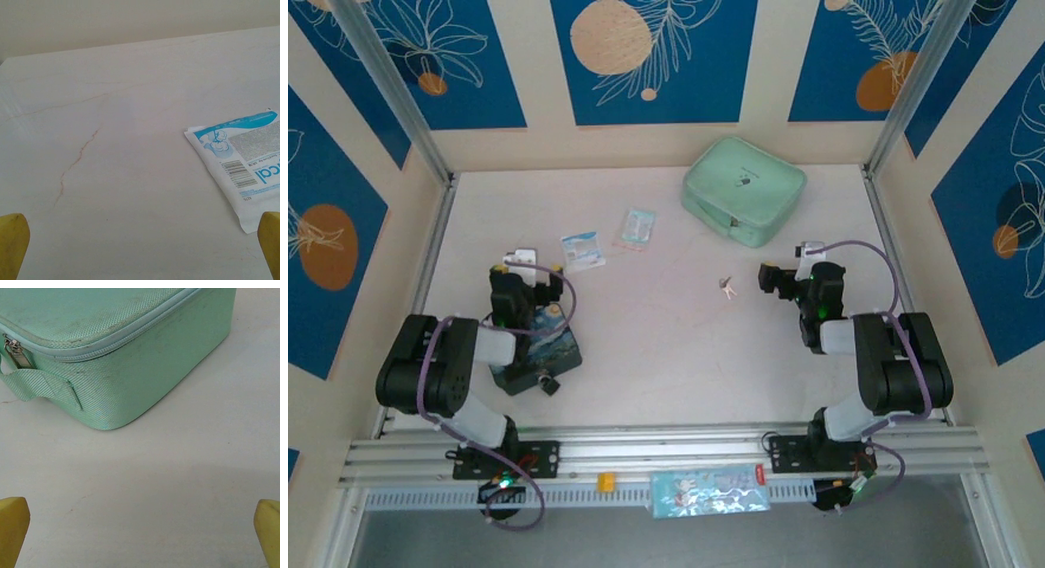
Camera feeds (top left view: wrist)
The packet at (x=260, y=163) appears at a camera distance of 7.6 in.
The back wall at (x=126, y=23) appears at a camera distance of 15.6 in.
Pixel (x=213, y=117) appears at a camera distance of 9.6 in.
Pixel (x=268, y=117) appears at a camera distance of 9.0 in.
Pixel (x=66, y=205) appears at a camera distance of 7.6 in.
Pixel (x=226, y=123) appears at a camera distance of 9.1 in.
